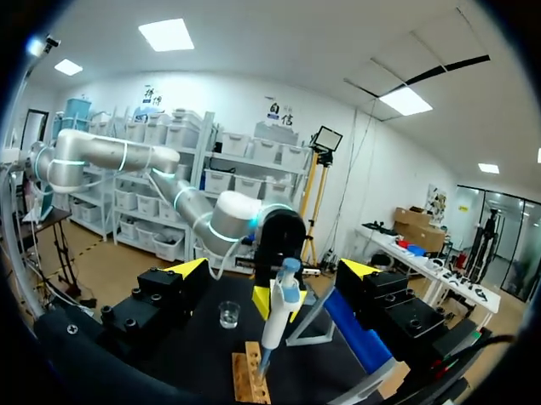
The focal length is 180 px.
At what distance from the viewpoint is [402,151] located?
266.2cm

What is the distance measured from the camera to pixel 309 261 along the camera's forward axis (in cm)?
266.5

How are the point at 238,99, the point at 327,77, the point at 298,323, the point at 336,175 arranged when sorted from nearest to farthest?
the point at 298,323 < the point at 327,77 < the point at 238,99 < the point at 336,175

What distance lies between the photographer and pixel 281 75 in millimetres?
1985

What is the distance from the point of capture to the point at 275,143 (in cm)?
182.0

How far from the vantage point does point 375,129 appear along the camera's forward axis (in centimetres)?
251.1

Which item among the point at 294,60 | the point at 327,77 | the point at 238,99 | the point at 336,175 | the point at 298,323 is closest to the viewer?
the point at 298,323

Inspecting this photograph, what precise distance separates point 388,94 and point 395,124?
3.443 ft

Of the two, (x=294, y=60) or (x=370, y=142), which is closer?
(x=294, y=60)

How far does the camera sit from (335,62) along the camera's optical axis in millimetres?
1423

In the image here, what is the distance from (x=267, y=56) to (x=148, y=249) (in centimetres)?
273.8

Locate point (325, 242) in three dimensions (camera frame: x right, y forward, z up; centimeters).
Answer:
(85.5, 269.7, -64.0)

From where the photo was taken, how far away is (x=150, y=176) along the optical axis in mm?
549

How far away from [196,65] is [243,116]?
1098 millimetres

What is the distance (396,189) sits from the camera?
2.770 m

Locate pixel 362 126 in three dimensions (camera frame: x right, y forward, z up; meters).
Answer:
(1.493, 2.461, 1.235)

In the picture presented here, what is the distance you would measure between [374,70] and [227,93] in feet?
6.243

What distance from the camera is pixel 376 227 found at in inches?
83.71

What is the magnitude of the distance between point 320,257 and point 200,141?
2.400 meters

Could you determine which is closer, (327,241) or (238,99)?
(238,99)

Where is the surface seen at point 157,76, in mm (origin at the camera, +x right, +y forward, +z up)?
(-1800, 1866, 1963)

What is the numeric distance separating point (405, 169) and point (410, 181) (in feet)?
0.992

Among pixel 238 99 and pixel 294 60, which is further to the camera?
pixel 238 99
